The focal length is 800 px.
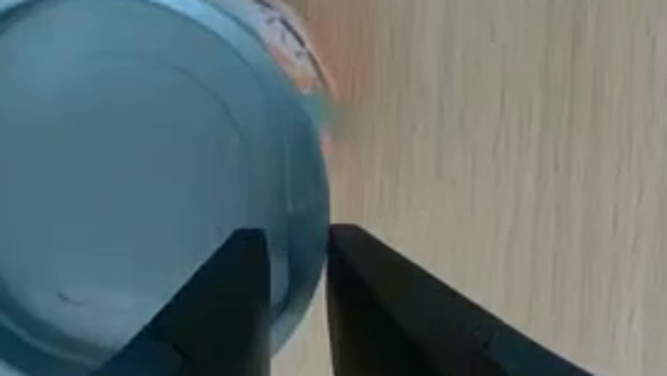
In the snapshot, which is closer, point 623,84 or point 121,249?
point 121,249

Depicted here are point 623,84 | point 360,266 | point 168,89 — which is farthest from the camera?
point 623,84

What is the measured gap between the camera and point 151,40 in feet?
0.370

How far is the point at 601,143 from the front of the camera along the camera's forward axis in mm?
206

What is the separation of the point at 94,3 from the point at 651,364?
0.177 m

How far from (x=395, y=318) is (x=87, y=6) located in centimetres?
6.5

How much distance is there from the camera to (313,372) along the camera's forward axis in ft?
0.683

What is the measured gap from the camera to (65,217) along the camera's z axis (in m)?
0.122

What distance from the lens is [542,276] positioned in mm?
217

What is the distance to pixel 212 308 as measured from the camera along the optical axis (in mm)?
80

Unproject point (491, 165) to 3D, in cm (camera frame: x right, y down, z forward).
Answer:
(3.9, -0.6, 20.8)

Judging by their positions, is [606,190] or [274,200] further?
[606,190]

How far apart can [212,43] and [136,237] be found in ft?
0.109

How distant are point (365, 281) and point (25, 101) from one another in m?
0.061

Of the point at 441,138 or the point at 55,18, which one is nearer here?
the point at 55,18

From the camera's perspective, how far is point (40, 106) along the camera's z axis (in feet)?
0.381

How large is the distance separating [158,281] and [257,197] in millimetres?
21

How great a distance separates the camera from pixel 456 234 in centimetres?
21.5

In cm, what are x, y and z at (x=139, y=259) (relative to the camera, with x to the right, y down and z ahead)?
(-3.1, 1.1, 12.4)

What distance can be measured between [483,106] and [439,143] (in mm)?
14

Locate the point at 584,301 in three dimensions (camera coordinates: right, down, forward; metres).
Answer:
(0.063, 0.029, 0.219)

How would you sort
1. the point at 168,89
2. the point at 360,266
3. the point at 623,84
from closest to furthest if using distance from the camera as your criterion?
1. the point at 360,266
2. the point at 168,89
3. the point at 623,84

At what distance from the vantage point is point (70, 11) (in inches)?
4.38
